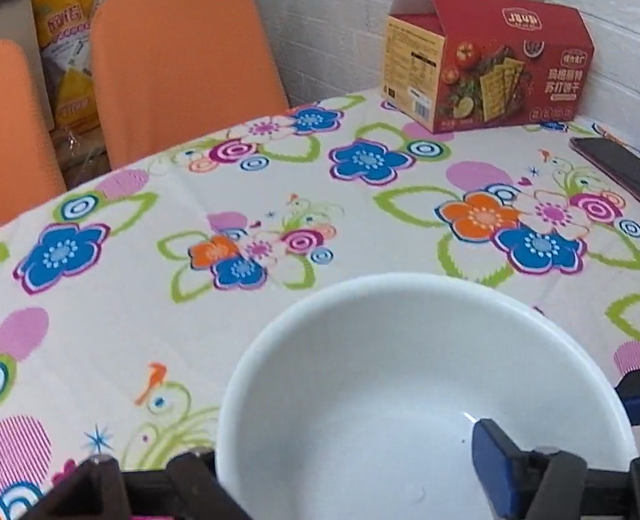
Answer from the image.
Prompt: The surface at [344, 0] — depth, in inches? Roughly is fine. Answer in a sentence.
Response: In this image, the depth of the surface at [344, 0] is roughly 33 in.

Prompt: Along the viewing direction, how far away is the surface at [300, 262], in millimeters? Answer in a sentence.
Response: The surface at [300, 262] appears at a camera distance of 314 mm.

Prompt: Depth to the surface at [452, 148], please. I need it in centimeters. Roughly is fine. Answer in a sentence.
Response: The z-distance from the camera to the surface at [452, 148] is 44 cm.

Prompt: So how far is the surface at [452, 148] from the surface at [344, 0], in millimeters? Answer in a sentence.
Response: Measured point to point, the surface at [452, 148] and the surface at [344, 0] are 584 mm apart.

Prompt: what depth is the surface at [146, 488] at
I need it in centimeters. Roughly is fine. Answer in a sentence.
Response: In camera coordinates, the surface at [146, 488] has a depth of 8 cm.

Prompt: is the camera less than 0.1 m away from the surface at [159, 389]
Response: No

